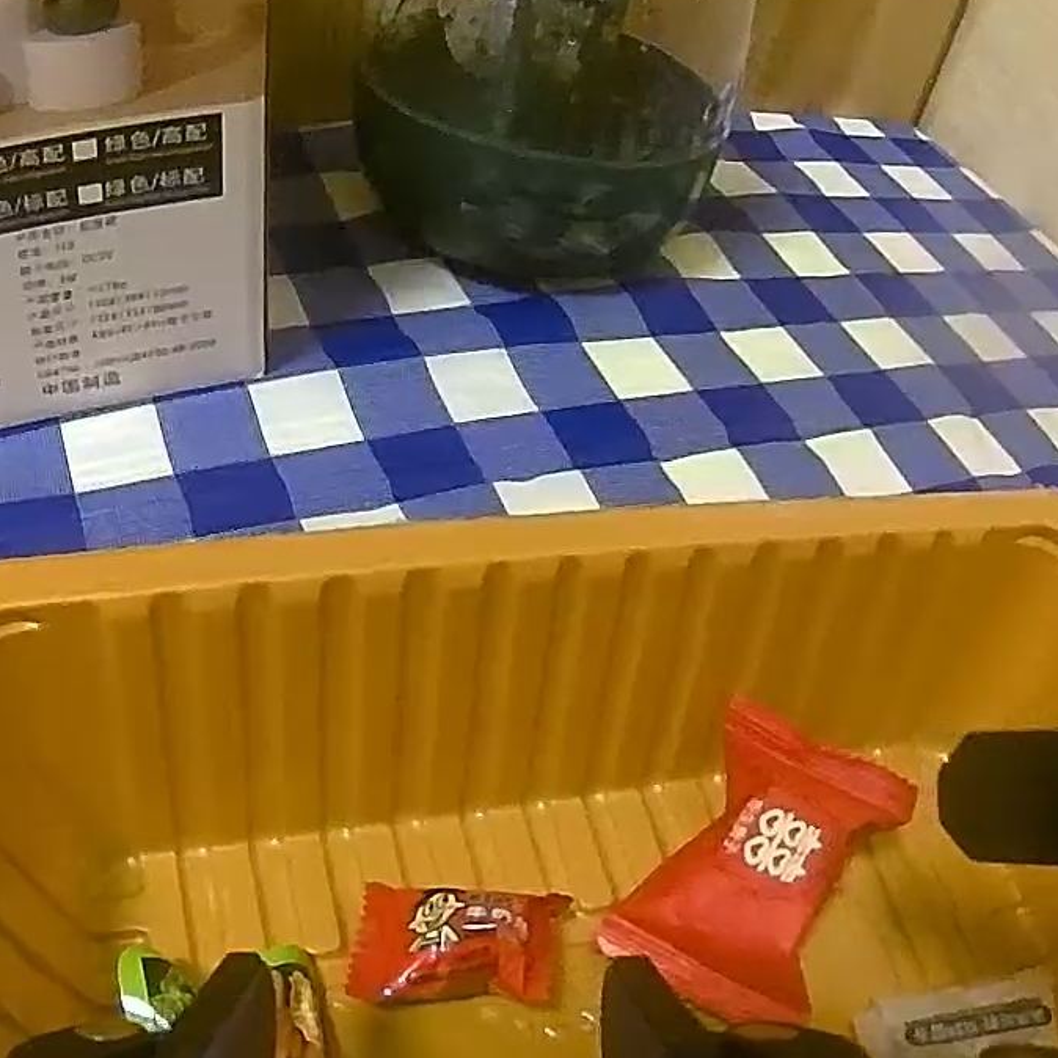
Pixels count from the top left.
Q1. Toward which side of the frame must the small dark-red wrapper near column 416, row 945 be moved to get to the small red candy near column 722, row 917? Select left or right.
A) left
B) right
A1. B)

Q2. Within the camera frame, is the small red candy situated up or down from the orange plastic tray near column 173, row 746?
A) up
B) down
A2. B)

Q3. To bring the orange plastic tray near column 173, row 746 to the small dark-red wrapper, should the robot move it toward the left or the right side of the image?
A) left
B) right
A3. B)

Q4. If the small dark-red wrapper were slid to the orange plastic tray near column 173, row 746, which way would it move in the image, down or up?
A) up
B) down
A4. A)

